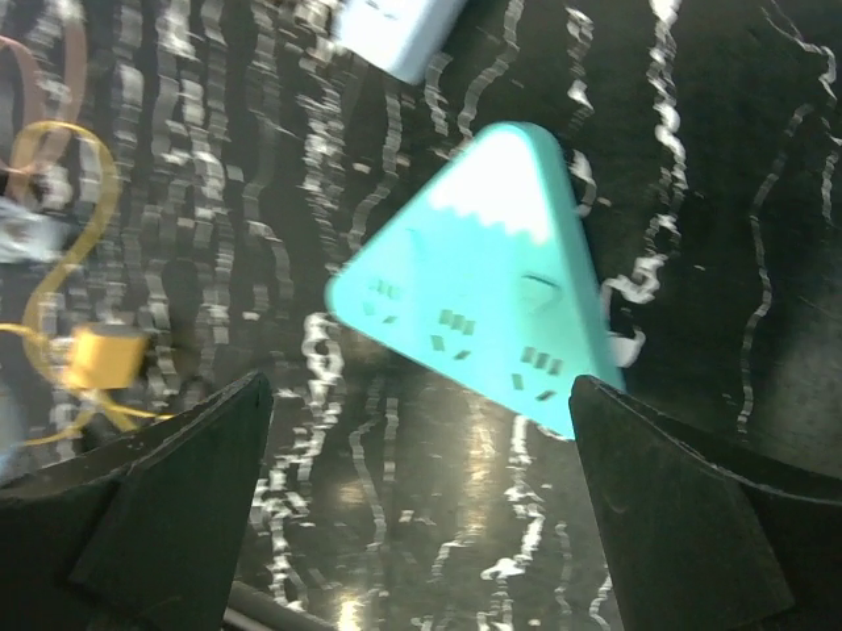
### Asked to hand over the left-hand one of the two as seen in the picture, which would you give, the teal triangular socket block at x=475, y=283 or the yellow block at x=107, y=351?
the yellow block

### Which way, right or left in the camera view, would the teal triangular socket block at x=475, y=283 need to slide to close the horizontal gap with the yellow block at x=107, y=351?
left

